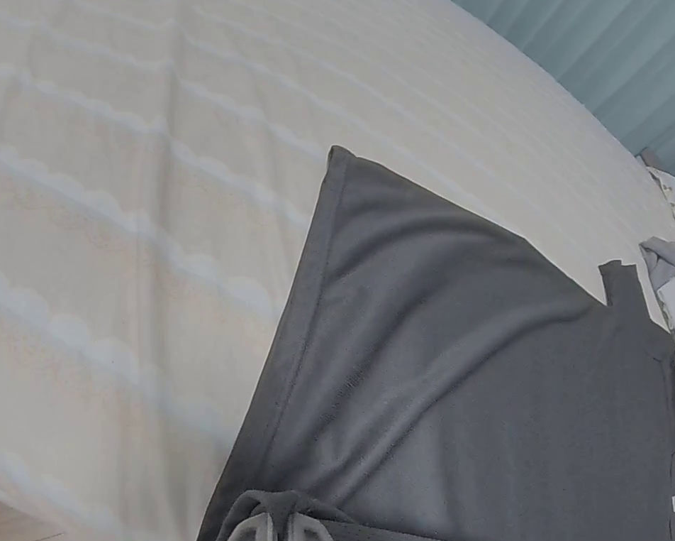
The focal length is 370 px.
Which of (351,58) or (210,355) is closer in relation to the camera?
(210,355)

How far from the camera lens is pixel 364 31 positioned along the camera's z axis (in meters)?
0.517

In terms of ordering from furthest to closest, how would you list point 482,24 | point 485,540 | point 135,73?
1. point 482,24
2. point 135,73
3. point 485,540

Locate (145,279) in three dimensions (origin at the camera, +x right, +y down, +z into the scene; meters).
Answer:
(-0.104, 0.002, 0.184)

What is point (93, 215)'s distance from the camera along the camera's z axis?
0.189 meters

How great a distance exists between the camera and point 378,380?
0.696ft

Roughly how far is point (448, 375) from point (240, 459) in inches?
5.64

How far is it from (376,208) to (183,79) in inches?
7.73

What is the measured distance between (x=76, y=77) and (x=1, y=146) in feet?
0.309

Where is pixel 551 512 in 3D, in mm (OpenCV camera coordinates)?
(167, 168, 220)

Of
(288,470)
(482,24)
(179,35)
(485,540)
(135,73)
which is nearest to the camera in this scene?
(288,470)

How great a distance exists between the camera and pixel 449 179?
0.380 metres

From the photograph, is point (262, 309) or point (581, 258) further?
point (581, 258)

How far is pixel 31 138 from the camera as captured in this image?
0.194 metres

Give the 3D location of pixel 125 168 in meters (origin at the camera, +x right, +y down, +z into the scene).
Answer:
(-0.134, -0.071, 0.215)

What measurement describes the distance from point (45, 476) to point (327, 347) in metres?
0.164

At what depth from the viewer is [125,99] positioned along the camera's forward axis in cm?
24.7

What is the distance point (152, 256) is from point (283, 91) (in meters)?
0.223

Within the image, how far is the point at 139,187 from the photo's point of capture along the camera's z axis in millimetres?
212

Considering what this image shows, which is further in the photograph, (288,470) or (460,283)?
(460,283)

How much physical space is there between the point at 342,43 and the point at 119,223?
1.307 feet

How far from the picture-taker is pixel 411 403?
0.212 meters

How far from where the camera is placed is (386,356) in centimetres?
22.3
